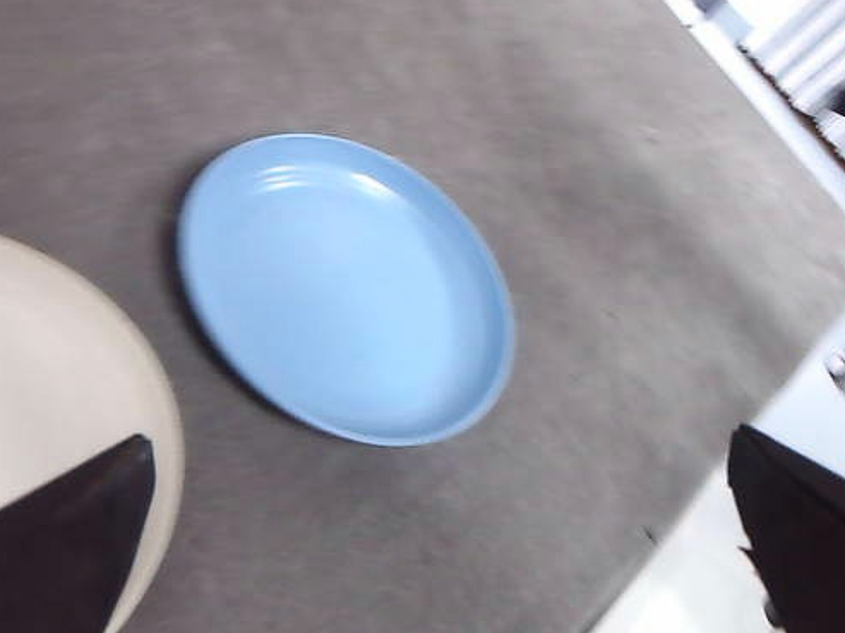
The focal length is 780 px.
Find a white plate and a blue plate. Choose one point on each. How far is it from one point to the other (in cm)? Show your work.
White plate: at (23, 374), depth ≈ 33.1 cm
Blue plate: at (347, 289), depth ≈ 44.8 cm
Offset across the image ≈ 12.6 cm
Depth offset = 44.8 - 33.1 = 11.7 cm
Distance = √(offset across the image² + depth offset²) = √(12.6² + 11.7²) = 17.2 cm
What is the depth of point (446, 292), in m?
0.490
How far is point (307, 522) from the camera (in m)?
0.366
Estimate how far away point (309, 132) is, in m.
0.513
